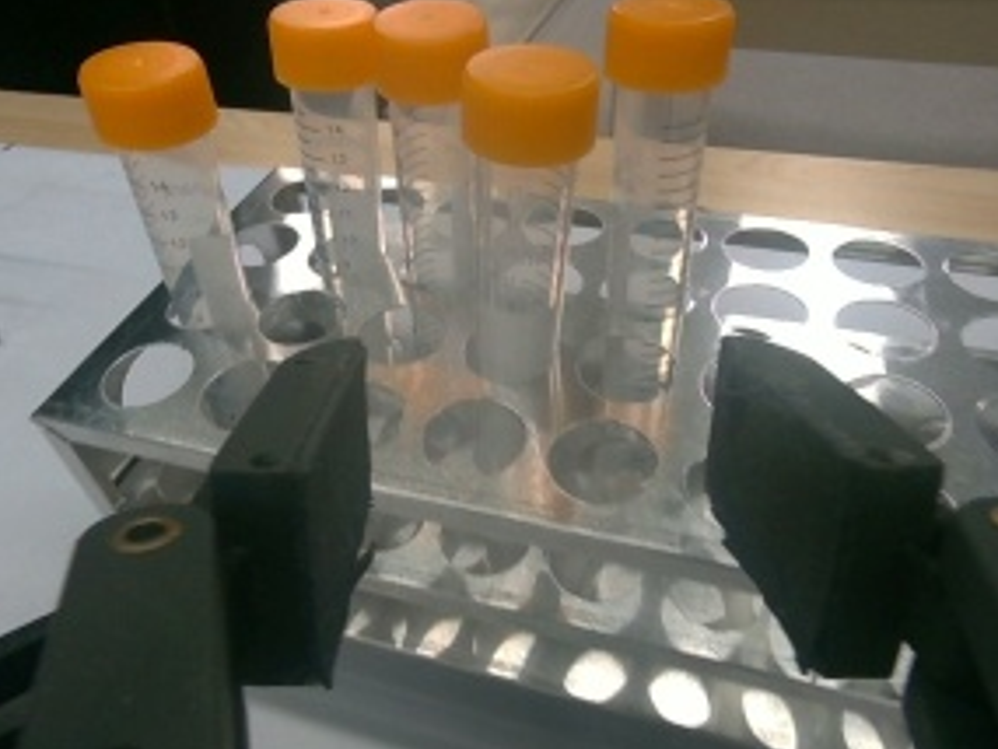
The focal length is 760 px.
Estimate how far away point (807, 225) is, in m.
0.177
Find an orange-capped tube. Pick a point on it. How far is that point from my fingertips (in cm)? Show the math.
Where the fingertips would meet: at (546, 450), depth ≈ 11.2 cm
Orange-capped tube: at (145, 82), depth ≈ 12.5 cm
Ahead = object depth - fingertip depth = 12.5 - 11.2 = 1.3 cm
Right of the fingertips ≈ -6.5 cm
Down from the fingertips ≈ -6.0 cm
Straight-line distance = √(ahead² + right² + down²) = √(1.3² + (-6.5)² + (-6.0)²) = 8.9 cm
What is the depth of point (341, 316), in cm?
16.3
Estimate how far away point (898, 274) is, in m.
0.161
